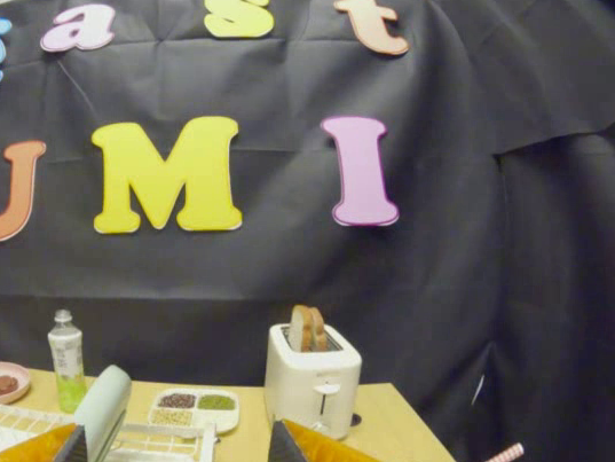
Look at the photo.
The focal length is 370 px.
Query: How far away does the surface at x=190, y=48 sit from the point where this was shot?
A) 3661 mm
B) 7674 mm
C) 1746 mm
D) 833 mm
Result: D) 833 mm
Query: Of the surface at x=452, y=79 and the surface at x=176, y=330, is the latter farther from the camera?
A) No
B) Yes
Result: A) No
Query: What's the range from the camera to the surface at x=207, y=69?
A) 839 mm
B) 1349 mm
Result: A) 839 mm
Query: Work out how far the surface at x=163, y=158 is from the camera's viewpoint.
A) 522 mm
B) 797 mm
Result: B) 797 mm
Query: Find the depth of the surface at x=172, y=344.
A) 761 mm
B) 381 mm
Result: A) 761 mm
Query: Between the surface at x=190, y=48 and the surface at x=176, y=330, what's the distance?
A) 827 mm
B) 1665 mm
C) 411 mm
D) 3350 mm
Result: A) 827 mm
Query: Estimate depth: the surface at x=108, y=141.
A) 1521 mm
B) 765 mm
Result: B) 765 mm
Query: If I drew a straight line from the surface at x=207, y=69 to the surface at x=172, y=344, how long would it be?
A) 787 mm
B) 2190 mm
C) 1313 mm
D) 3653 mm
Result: A) 787 mm
